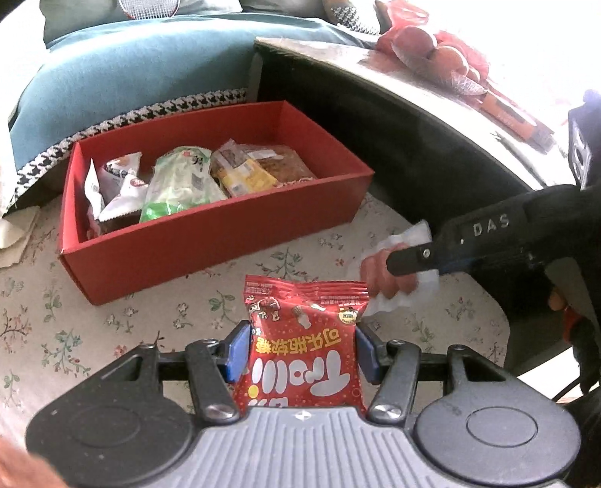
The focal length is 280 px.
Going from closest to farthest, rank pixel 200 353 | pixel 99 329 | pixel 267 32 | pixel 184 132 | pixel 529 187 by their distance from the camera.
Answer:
pixel 200 353
pixel 99 329
pixel 529 187
pixel 184 132
pixel 267 32

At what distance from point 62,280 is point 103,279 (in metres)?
0.07

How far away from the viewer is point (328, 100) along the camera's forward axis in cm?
34.0

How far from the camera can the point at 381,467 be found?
4.0 cm

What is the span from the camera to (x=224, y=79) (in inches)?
14.18

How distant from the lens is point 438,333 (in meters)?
0.26

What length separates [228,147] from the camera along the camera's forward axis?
32.1 cm

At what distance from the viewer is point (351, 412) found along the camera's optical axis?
0.06 m

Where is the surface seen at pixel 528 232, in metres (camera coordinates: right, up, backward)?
(0.099, 0.007, -0.094)

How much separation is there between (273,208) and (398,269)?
0.11 metres

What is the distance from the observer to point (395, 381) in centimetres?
7.2

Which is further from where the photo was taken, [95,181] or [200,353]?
[95,181]

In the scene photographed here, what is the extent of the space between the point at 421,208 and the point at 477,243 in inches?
9.23

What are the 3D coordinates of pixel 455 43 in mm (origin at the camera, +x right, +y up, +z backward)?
(371, 494, -481)

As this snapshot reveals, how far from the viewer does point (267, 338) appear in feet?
0.43

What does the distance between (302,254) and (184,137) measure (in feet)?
0.68

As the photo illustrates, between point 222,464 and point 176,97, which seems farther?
point 176,97

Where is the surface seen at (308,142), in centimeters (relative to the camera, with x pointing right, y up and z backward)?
(1.0, 12.6, -33.8)

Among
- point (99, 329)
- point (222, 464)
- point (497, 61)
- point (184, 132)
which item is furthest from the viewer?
point (497, 61)

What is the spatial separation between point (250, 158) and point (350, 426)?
27.7 centimetres

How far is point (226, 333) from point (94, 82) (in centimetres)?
31.1

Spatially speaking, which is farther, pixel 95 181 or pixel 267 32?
pixel 267 32

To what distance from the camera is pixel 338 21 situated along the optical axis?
99.3cm
